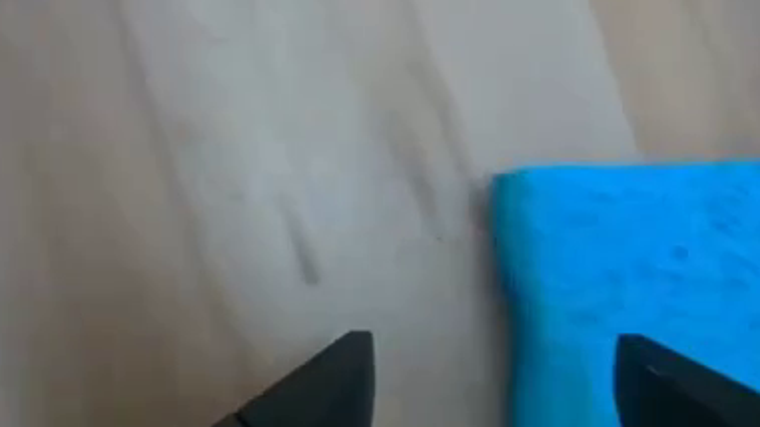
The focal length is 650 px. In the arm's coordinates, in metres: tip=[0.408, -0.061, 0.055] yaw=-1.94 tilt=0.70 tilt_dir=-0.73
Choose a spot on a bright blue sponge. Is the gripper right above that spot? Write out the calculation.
Bright blue sponge: at (727, 258)
Going straight down, the gripper lands at: (459, 368)
Error right in the picture ≈ 0.056 m
Error up in the picture ≈ 0.024 m
Picture right, in the arm's axes = (cos(yaw), sin(yaw)) = (cos(-1.94), sin(-1.94)) = (-0.361, -0.933)
Picture up, in the arm's axes = (-sin(yaw), cos(yaw)) = (0.933, -0.361)
Move = error right · picture right + error up · picture up = 0.056 · (-0.361, -0.933) + 0.024 · (0.933, -0.361) = (0.002, -0.061) m
Goal = tip + move = (0.408, -0.061) + (0.002, -0.061) = (0.410, -0.122) m
Distance to move = √(0.002² + (-0.061)²) = 0.061 m
Lined up (within 0.02 m)? 0.061 ≥ 0.02, so no
